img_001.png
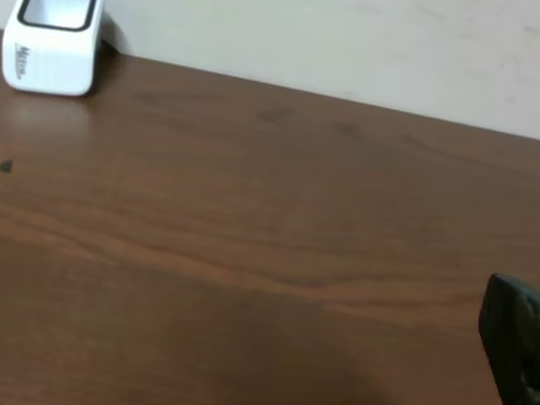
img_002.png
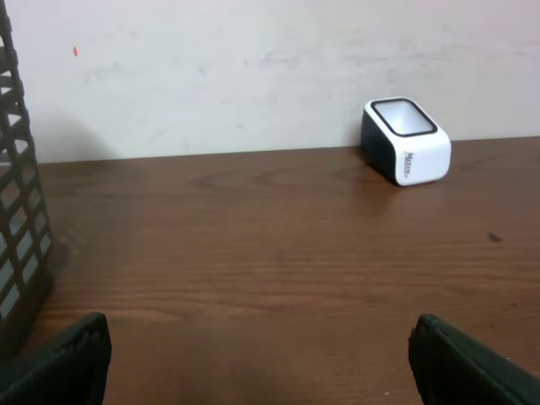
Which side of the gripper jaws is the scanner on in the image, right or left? right
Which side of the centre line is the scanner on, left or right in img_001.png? left
